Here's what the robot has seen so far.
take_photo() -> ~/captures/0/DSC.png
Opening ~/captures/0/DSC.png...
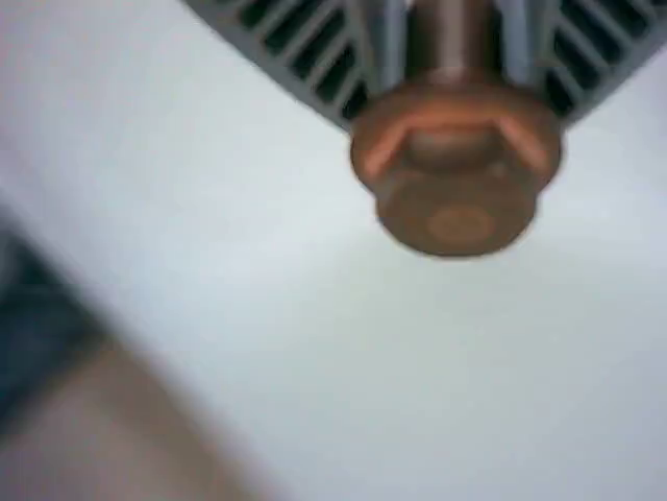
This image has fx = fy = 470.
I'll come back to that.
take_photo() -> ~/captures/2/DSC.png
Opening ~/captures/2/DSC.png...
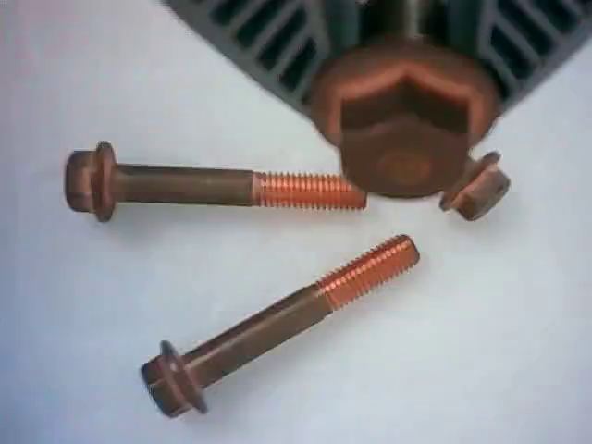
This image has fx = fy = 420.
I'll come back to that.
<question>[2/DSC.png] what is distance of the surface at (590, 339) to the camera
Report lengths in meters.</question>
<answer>0.232 meters.</answer>
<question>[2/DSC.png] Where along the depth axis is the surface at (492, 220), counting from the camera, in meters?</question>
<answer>0.230 meters.</answer>
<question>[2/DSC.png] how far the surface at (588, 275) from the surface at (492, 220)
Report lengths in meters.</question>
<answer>0.060 meters.</answer>
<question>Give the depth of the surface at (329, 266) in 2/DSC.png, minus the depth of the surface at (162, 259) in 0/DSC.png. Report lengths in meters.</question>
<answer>0.086 meters.</answer>
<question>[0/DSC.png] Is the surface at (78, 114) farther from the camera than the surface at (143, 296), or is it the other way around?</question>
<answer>The surface at (143, 296).</answer>
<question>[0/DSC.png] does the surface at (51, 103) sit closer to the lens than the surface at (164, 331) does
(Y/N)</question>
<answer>Y.</answer>
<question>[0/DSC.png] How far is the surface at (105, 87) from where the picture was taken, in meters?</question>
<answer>0.128 meters.</answer>
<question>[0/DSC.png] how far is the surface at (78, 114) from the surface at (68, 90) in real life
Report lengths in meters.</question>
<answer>0.007 meters.</answer>
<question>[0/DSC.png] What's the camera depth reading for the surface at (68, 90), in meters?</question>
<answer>0.129 meters.</answer>
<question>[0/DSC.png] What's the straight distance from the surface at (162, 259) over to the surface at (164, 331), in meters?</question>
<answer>0.026 meters.</answer>
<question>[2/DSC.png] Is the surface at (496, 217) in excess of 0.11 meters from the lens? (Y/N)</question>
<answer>Y.</answer>
